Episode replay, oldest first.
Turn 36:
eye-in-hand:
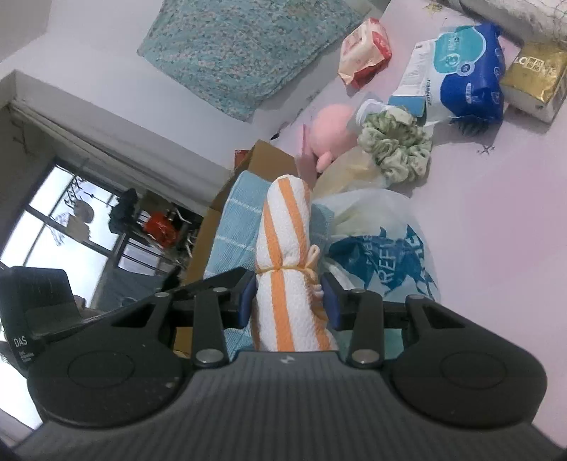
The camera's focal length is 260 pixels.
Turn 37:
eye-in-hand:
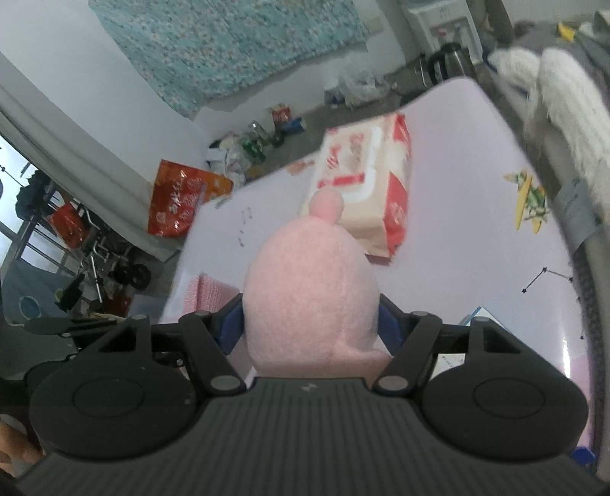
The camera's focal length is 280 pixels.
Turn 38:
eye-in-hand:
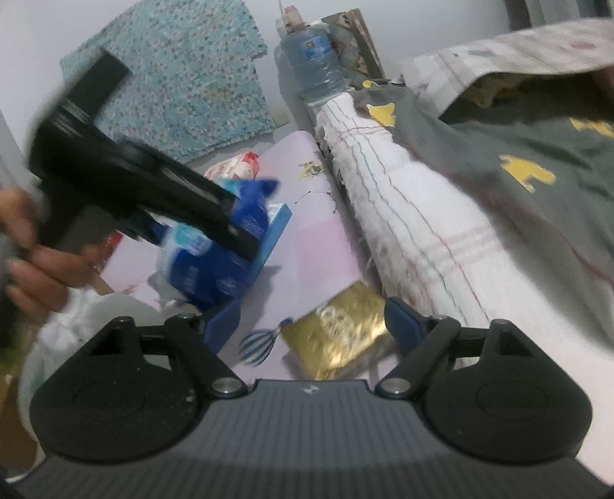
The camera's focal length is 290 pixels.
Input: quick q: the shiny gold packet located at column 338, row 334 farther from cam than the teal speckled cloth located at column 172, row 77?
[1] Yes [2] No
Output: 2
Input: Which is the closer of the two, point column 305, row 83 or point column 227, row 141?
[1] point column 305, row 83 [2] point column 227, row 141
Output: 1
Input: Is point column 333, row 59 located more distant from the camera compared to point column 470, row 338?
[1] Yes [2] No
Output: 1
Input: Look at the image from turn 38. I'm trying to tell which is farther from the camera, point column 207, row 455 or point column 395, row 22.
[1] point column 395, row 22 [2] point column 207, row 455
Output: 1
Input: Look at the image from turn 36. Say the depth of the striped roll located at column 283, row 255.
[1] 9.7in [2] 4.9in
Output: 2
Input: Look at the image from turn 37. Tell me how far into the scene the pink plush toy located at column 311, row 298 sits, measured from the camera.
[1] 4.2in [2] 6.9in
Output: 1
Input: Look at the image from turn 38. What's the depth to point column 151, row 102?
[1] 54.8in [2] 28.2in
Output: 1
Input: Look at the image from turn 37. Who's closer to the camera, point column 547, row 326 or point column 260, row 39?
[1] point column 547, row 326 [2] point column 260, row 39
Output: 1
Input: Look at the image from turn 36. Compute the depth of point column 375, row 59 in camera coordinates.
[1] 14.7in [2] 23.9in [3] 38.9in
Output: 1
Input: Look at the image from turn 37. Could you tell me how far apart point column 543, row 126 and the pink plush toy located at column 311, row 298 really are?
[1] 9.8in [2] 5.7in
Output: 1
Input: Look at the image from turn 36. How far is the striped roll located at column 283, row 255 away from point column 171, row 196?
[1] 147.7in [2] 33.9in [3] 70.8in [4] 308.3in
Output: 3
